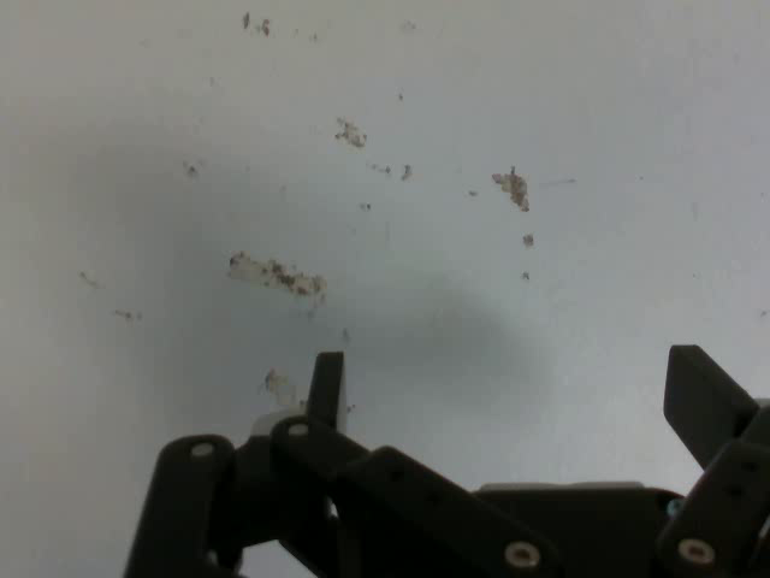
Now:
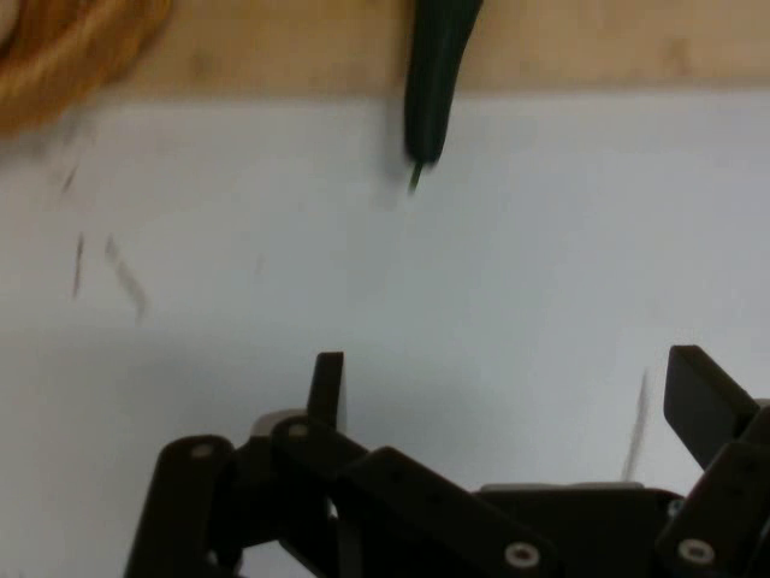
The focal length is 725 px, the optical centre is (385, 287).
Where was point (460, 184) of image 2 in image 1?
out of view
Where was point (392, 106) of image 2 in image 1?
out of view
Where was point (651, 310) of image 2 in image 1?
out of view
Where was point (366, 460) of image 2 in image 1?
on the gripper
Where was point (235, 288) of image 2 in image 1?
out of view
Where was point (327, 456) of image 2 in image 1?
on the gripper
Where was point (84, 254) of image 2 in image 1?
out of view
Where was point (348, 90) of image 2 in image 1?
out of view
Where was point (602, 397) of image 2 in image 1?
out of view
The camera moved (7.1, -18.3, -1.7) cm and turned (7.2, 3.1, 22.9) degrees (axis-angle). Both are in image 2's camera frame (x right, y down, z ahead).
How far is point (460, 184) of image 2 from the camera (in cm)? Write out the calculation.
Match in image 1: out of view, so can't triangulate
Depth by eye ≈ 36.1 cm
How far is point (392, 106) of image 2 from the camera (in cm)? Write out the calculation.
Match in image 1: out of view, so can't triangulate
Depth by eye ≈ 36.9 cm
